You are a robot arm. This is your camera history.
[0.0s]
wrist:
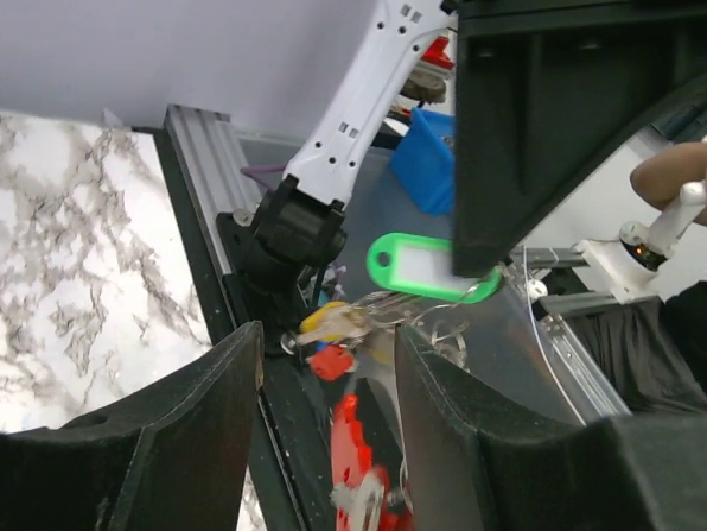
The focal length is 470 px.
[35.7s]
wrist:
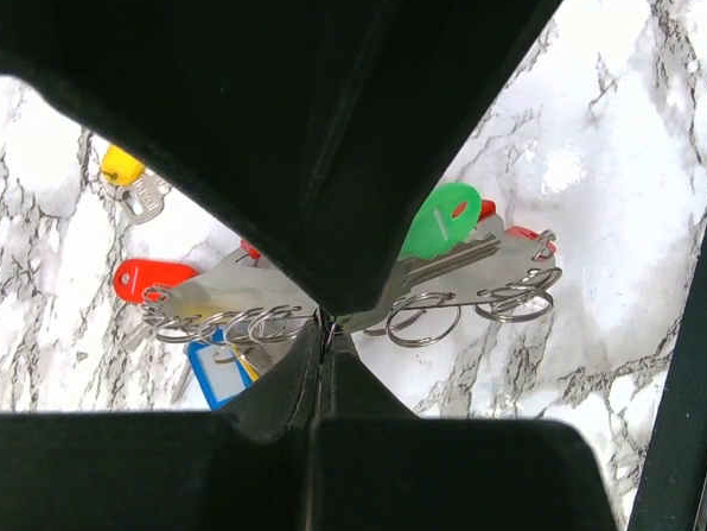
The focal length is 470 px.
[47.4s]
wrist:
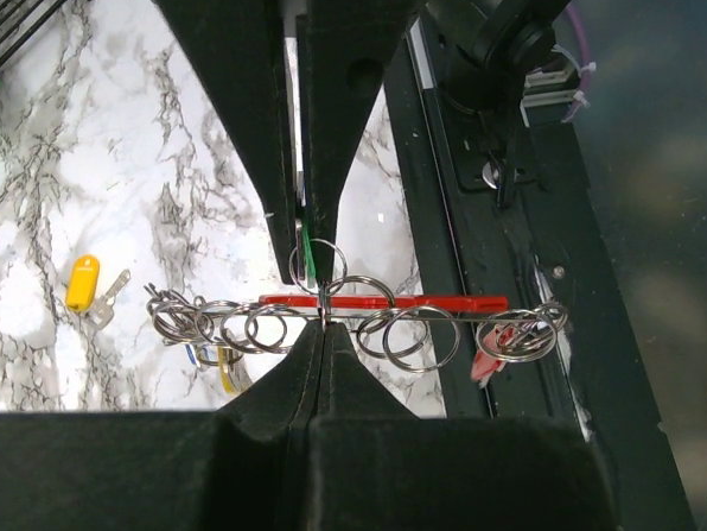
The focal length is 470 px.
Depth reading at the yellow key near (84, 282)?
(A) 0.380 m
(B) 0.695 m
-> (A)
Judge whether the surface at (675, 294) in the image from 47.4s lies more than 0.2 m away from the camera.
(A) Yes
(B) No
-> (A)
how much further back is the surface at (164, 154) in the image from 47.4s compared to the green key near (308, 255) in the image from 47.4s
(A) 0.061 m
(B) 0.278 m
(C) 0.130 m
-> (B)
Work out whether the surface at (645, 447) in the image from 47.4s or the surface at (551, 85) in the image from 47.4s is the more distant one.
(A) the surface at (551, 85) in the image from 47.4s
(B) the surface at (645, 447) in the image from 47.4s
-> (A)
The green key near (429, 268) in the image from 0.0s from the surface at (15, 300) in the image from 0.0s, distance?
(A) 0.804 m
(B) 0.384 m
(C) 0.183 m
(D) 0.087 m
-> (B)
